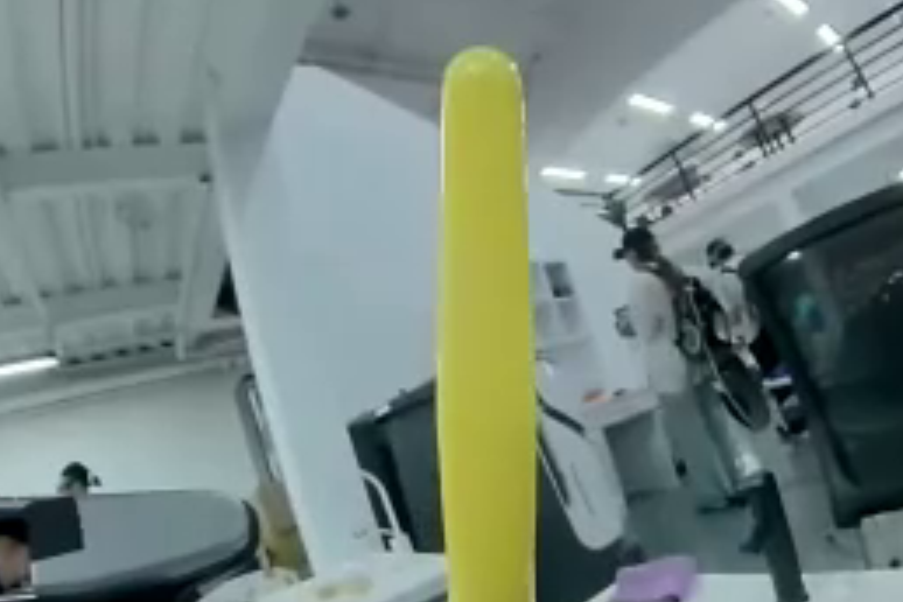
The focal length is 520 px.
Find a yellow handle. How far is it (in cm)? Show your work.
Pixel: (484, 327)
Edges: (438, 355), (532, 354)
Size in pixels = sqrt((532 - 438)**2 + (355 - 354)**2) = 94 px
True size ~ 1.4 cm
Depth = focal length * true size / size in pixels = 520 * 1.4 / 94 = 7.7 cm
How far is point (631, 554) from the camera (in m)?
1.956
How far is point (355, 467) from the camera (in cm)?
193.4
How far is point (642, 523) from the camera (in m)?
2.906
